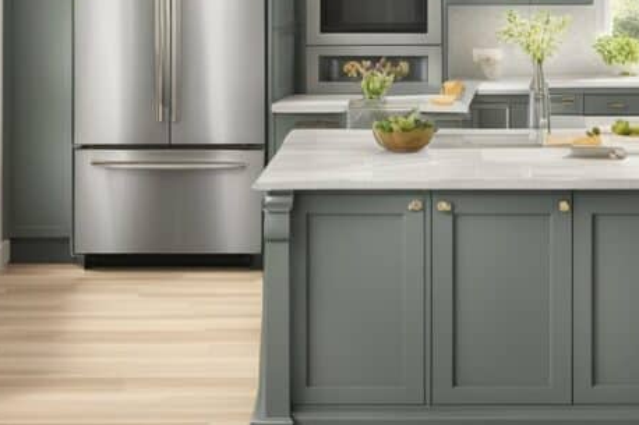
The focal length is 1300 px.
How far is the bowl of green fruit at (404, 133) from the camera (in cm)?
430.5
